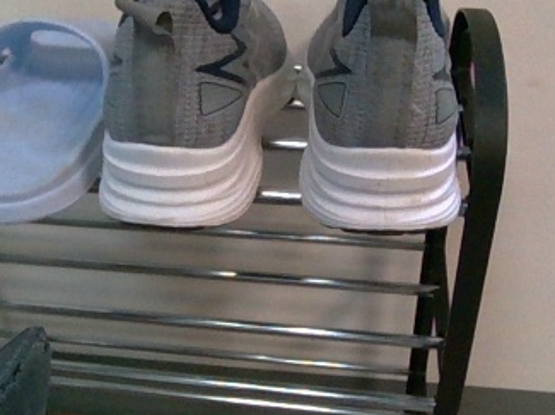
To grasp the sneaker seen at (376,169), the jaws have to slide right.
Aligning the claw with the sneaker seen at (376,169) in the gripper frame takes 40mm to the right and 86mm down.
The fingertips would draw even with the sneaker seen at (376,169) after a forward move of 222mm.
